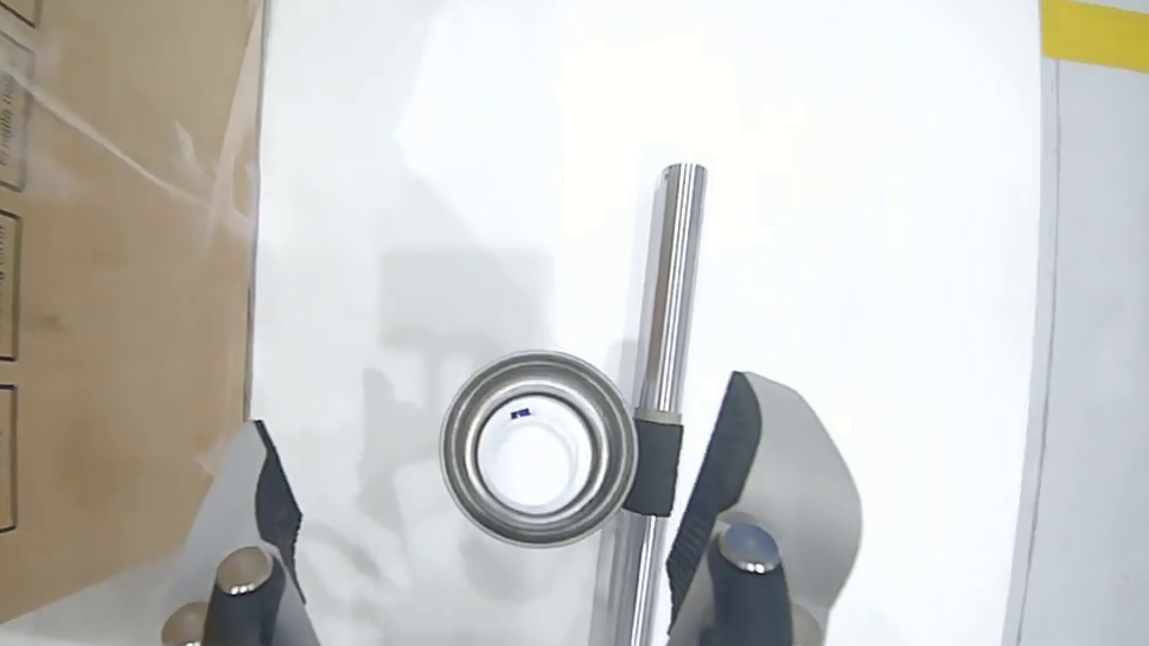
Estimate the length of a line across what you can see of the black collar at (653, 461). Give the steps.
Actual size ≈ 3.5 cm
Opposite edges: (646, 516), (659, 416)
Size in pixels = √((659 − 646)² + (516 − 416)²) = 101 px
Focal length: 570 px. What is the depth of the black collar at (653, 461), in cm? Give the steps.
Depth = focal length × actual size ÷ size in pixels = 570 × 3.5 ÷ 101 = 19.8 cm
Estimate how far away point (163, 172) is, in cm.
17.0
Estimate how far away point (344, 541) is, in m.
0.228
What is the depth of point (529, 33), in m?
0.215
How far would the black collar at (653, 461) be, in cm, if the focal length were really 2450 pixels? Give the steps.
Depth = focal length × actual size ÷ size in pixels = 2450 × 3.5 ÷ 101 = 84.9 cm
